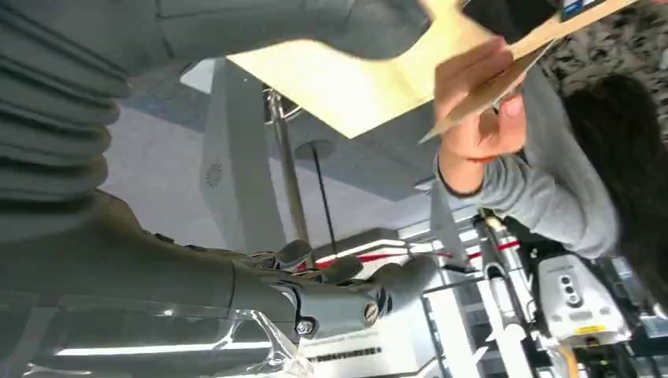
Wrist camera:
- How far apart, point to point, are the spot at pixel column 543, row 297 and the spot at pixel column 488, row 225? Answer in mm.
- 468 millimetres
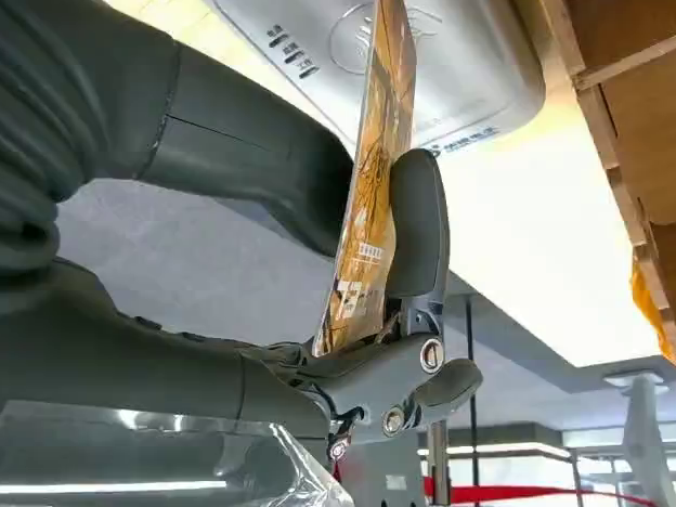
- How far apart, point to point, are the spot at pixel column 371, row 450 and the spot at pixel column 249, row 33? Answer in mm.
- 995 millimetres
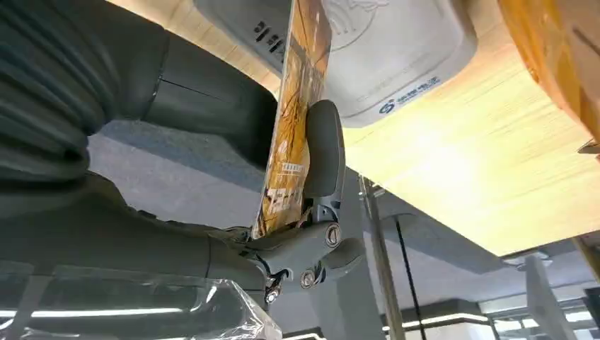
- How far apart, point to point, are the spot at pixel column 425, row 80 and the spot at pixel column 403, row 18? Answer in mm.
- 43 millimetres
